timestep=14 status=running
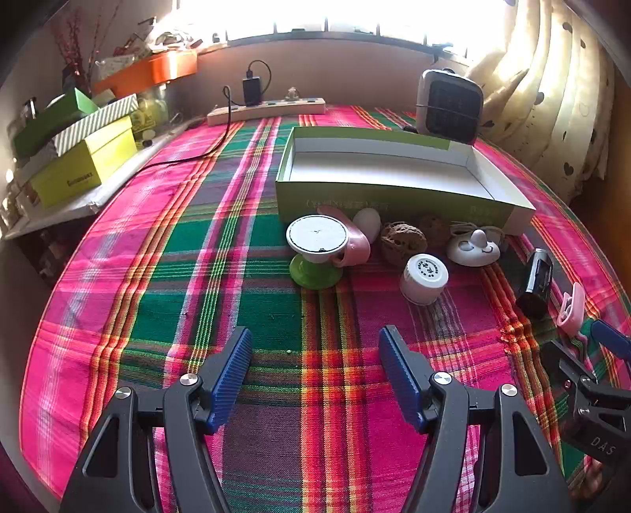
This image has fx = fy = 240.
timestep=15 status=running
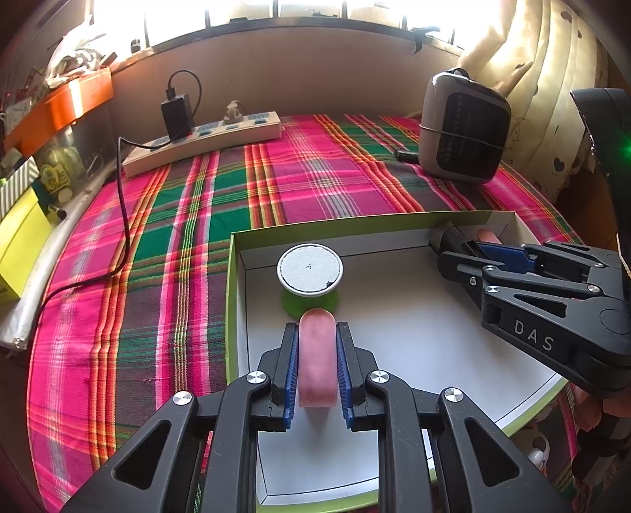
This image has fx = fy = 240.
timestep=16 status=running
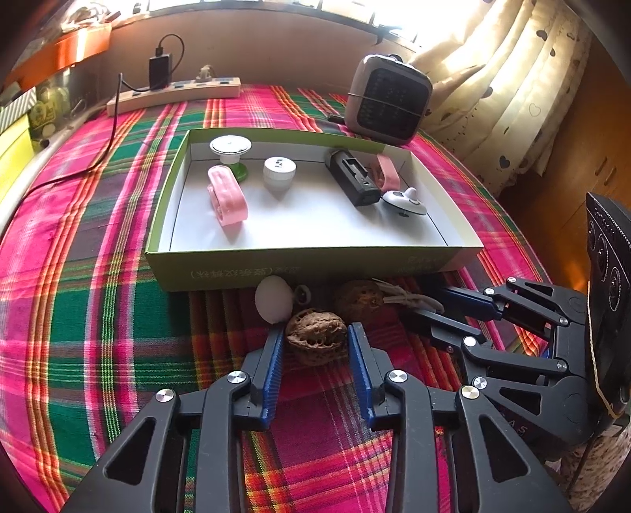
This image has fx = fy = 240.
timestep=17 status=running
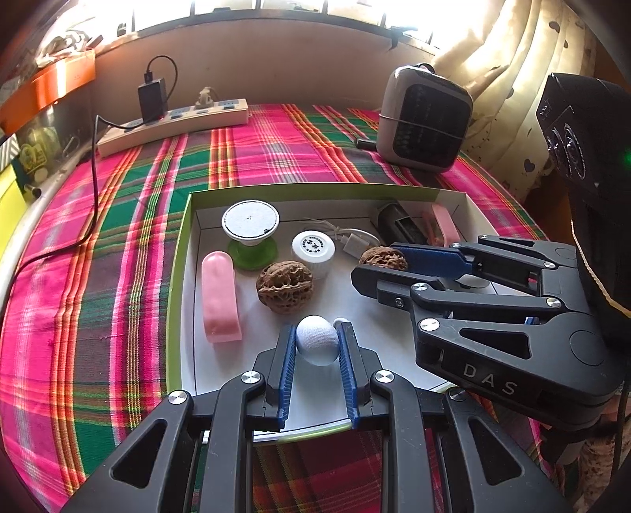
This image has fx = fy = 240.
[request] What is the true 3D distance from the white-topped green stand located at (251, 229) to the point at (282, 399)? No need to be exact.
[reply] 92 millimeters
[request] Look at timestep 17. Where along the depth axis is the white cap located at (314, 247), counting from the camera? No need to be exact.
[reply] 148 millimeters
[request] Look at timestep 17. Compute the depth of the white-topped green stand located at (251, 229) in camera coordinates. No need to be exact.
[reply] 132 millimeters
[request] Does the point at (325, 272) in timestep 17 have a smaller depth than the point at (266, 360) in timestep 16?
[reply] Nope
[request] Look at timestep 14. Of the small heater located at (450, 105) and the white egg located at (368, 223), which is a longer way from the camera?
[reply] The small heater
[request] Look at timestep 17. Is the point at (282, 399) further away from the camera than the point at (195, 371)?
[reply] Nope
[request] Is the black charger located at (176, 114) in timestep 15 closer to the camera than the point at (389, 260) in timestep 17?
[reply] Nope
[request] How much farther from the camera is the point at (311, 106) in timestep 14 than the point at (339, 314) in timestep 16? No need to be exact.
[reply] 291 millimeters
